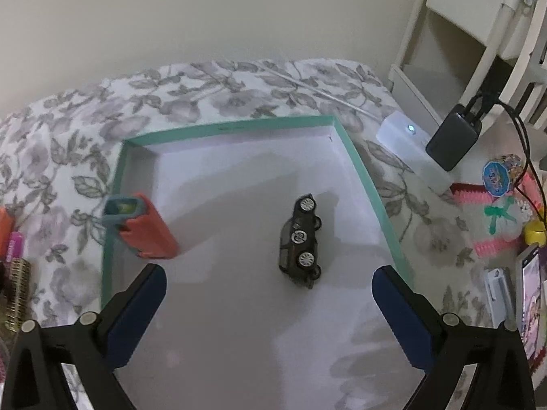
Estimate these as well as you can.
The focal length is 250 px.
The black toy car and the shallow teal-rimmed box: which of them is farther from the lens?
shallow teal-rimmed box
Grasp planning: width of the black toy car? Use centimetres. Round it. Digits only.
3
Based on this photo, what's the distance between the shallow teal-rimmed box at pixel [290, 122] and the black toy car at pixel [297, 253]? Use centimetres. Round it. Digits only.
15
